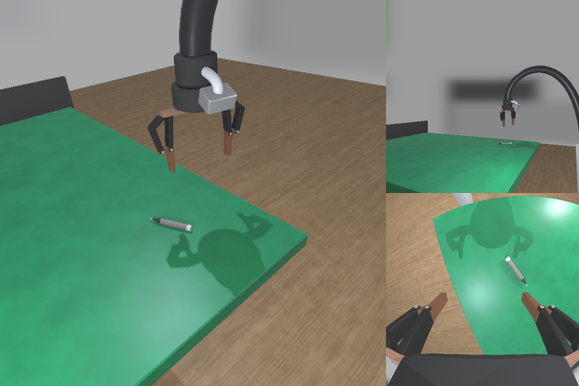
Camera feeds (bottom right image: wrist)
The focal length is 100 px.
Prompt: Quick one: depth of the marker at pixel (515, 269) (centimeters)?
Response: 20.6 cm

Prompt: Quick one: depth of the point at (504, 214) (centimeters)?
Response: 17.1 cm

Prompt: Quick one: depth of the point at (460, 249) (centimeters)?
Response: 20.3 cm

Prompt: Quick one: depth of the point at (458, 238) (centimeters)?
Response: 19.5 cm

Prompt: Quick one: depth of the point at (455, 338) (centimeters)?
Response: 158.3 cm

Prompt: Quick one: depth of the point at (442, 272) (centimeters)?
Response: 116.5 cm

